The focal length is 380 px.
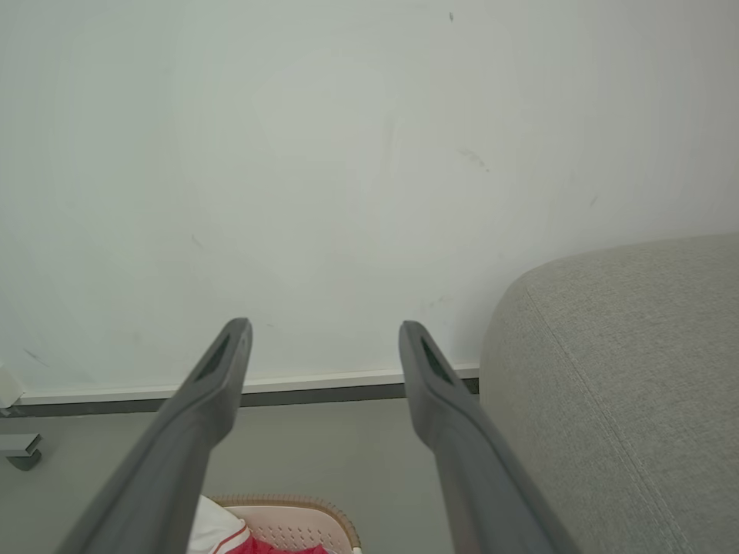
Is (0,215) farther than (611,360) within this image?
Yes

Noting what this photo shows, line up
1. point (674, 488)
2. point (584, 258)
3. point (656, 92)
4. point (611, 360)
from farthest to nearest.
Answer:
point (656, 92) > point (584, 258) > point (611, 360) > point (674, 488)

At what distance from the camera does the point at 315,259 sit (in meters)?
0.604

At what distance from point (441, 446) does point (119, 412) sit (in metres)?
0.969

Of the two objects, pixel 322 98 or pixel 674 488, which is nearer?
pixel 674 488

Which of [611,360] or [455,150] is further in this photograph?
[455,150]

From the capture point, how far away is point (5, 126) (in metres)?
0.507

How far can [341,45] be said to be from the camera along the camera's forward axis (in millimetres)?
470

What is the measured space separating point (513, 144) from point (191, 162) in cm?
44.5

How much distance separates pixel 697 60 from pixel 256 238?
607 millimetres

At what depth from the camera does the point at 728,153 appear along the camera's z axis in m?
0.520

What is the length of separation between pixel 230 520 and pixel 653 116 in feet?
2.352

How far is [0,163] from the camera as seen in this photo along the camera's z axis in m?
0.533

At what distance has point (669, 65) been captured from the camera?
0.476 meters

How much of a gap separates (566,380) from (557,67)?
0.376 metres

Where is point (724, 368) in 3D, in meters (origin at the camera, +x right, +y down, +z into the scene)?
(0.236, 0.061, 0.260)

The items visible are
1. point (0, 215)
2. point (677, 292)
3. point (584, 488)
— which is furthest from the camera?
point (0, 215)

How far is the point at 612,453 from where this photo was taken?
253mm

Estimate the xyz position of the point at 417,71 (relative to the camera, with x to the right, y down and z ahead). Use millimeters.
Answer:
(56, -251, 483)

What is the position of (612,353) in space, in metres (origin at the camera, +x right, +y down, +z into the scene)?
(0.189, 0.060, 0.307)

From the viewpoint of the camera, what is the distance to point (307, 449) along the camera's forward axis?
655mm

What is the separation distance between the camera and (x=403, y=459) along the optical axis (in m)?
0.617

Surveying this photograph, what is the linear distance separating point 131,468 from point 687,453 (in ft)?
0.965
